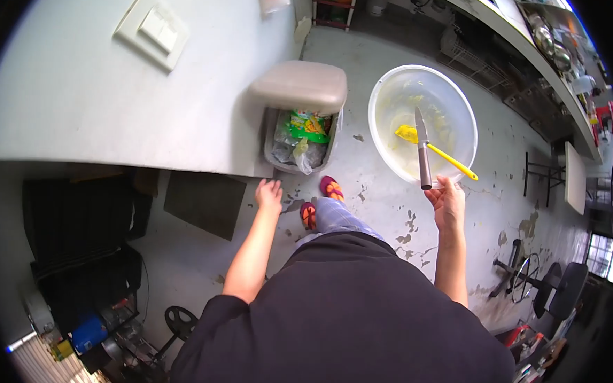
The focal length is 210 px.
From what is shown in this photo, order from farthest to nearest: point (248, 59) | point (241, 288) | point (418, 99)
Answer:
point (248, 59) → point (418, 99) → point (241, 288)

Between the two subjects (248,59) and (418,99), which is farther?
(248,59)

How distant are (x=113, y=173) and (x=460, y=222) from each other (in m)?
1.959

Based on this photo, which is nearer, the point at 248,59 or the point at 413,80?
the point at 413,80

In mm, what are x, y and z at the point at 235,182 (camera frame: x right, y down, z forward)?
(-454, -58, 1322)

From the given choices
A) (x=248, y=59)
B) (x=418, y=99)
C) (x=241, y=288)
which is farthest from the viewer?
(x=248, y=59)

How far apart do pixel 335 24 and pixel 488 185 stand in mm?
1816

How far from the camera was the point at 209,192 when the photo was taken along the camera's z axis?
137.9 centimetres

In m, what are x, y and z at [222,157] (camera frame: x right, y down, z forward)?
(-0.205, -0.084, 0.490)

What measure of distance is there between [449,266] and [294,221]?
1.109 metres

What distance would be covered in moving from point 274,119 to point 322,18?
1.161 meters

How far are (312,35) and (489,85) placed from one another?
65.18 inches

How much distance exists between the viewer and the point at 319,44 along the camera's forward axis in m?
1.298

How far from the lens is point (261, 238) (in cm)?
45.2

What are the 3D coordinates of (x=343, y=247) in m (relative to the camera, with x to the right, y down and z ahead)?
(0.060, 0.092, 0.341)

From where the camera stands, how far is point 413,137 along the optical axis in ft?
1.368

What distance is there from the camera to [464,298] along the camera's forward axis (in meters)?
0.287

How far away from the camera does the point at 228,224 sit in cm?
142.5

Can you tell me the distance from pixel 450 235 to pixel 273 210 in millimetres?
392

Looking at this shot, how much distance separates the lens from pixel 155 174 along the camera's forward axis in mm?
1439

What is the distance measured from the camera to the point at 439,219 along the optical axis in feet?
1.110

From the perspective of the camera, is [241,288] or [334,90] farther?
[334,90]

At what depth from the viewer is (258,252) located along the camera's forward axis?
0.433m
